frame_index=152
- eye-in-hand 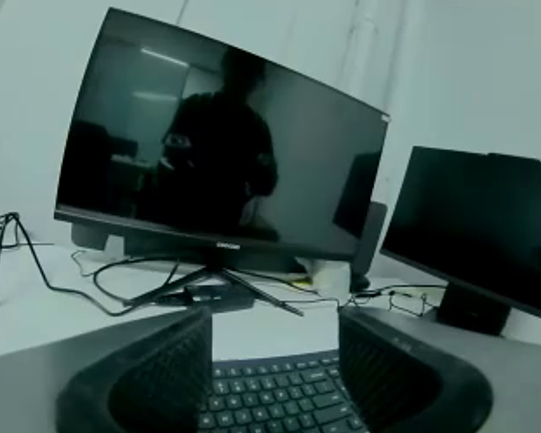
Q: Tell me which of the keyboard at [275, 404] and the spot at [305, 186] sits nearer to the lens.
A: The keyboard at [275, 404]
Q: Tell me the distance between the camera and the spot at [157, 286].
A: 47.4 centimetres
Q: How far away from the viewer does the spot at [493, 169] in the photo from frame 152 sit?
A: 49.7 centimetres
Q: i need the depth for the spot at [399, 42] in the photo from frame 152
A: 77.6 centimetres
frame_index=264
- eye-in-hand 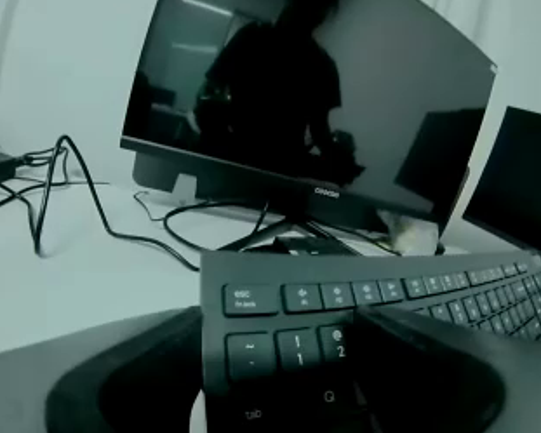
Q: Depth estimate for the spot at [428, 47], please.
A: 34.2 centimetres
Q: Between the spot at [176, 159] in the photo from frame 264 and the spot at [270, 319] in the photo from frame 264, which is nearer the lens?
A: The spot at [270, 319] in the photo from frame 264
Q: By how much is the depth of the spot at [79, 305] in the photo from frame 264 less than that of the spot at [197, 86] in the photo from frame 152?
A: 19.5 centimetres
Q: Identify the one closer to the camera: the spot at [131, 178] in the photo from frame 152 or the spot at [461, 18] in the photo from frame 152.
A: The spot at [131, 178] in the photo from frame 152
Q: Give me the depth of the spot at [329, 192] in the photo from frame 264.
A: 40.6 centimetres
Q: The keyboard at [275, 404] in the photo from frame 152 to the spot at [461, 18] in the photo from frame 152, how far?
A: 138.5 centimetres
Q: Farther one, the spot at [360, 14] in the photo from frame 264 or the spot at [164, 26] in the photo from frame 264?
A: The spot at [360, 14] in the photo from frame 264
